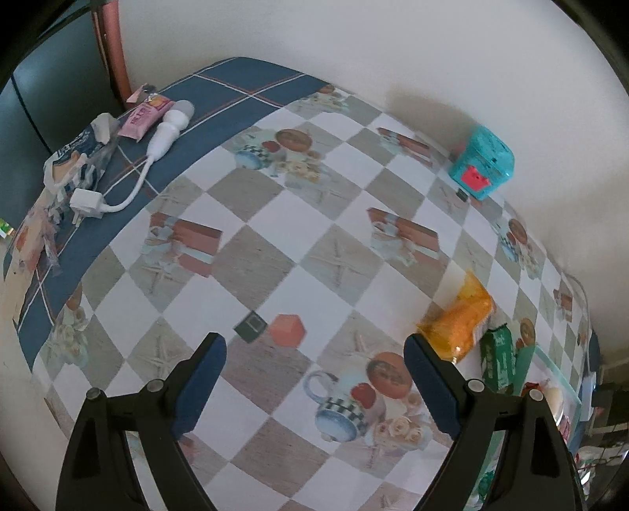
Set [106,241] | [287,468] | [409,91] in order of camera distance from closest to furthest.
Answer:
[287,468]
[106,241]
[409,91]

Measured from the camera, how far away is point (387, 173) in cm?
29.7

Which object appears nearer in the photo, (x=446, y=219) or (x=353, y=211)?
(x=353, y=211)

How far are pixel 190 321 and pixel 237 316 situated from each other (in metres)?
0.045

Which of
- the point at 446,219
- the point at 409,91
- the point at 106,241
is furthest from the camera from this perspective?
the point at 409,91

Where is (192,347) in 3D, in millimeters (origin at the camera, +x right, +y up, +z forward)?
(-106, -79, 179)

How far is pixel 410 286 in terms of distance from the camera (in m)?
0.234

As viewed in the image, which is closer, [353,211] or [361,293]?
[361,293]

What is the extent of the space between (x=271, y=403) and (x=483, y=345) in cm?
23.2

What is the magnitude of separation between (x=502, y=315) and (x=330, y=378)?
9.38 inches

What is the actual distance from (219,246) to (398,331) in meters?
0.190

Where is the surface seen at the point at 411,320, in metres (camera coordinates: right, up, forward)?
(0.096, -0.063, 0.219)

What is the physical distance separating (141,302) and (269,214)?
0.158 meters

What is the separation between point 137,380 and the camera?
155 millimetres

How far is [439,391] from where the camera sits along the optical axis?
70 mm

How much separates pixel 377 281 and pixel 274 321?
0.348 ft

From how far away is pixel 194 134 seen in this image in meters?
0.282

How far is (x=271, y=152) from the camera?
0.281 metres

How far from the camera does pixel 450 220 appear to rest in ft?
0.926

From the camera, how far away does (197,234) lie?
22.3 cm

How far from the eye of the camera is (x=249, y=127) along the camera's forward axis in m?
0.298

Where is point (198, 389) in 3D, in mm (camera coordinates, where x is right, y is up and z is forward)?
(-44, -50, 73)

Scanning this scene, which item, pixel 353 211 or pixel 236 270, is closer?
pixel 236 270
